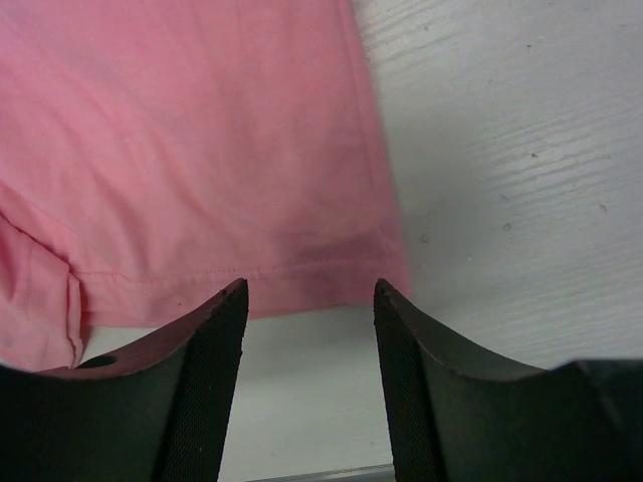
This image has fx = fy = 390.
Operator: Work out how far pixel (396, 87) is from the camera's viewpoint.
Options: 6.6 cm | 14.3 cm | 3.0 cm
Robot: 14.3 cm
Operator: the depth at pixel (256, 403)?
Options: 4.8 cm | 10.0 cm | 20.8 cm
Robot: 20.8 cm
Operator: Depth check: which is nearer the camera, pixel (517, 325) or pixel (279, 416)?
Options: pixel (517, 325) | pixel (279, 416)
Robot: pixel (517, 325)
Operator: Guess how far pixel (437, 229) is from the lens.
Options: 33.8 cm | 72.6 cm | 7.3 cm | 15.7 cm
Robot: 15.7 cm
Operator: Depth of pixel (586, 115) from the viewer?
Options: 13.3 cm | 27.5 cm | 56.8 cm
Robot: 13.3 cm
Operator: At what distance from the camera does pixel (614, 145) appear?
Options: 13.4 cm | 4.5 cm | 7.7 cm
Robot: 13.4 cm
